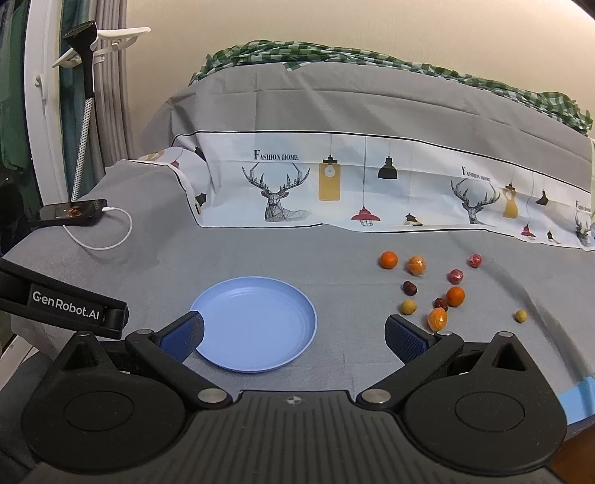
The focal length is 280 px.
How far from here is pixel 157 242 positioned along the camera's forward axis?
1.681 ft

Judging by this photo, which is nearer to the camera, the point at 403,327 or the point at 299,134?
the point at 403,327

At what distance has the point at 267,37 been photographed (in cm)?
74.4

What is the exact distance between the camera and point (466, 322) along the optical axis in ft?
1.38

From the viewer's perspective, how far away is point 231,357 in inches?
14.31

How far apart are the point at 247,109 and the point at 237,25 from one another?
385 millimetres

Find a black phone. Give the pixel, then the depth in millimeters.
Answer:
(73, 212), 364 millimeters

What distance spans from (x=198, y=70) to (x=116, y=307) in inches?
39.67

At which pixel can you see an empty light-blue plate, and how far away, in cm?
[257,328], 41.6 cm

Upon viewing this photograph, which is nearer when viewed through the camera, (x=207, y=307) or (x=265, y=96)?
(x=207, y=307)

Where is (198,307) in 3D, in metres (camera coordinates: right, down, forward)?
(-0.156, 0.093, 0.424)

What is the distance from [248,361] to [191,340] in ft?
0.90

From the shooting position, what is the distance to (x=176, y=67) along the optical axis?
81.8cm

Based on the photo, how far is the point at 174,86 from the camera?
33.76 inches

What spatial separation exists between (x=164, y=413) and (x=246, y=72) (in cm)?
87.6

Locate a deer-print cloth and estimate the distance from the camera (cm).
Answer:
[372, 190], 76.3 cm

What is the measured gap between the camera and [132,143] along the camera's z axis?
0.99 m

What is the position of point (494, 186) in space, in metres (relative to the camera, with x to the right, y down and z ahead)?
(0.622, -0.198, 0.693)

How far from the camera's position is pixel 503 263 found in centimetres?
55.5

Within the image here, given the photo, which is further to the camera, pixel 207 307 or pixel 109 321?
pixel 207 307
